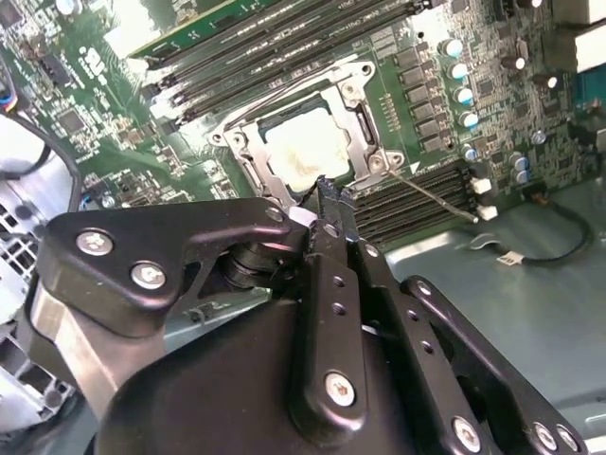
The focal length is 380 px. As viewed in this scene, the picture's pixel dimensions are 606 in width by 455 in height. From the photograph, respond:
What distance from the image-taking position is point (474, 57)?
0.201 m

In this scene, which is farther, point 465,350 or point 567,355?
point 567,355

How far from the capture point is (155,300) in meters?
0.066

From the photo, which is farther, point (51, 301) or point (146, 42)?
point (146, 42)

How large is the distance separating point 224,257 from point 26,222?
0.228 m

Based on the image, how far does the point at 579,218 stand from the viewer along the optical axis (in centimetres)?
20.4

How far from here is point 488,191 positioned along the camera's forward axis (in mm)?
222

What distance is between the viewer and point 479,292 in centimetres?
20.7

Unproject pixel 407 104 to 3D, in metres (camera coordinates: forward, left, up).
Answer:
(0.213, -0.061, 0.069)

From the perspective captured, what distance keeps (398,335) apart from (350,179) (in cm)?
15.6

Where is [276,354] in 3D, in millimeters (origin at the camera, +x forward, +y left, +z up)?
(72, 5, -24)

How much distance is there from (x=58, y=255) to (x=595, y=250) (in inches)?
9.19

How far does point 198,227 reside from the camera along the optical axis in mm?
89

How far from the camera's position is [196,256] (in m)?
0.088

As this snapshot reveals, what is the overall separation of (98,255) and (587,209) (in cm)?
24.9

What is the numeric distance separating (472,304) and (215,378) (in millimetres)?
179

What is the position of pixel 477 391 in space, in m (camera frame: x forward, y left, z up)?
(0.095, -0.045, -0.042)

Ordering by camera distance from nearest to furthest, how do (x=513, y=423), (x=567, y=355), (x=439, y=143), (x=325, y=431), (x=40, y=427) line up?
1. (x=325, y=431)
2. (x=513, y=423)
3. (x=567, y=355)
4. (x=439, y=143)
5. (x=40, y=427)

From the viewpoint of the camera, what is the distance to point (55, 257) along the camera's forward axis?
6.4 centimetres

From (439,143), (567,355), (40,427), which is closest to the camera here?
(567,355)

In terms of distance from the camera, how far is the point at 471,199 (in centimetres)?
23.3

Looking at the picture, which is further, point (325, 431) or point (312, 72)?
point (312, 72)

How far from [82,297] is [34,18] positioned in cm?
20.3
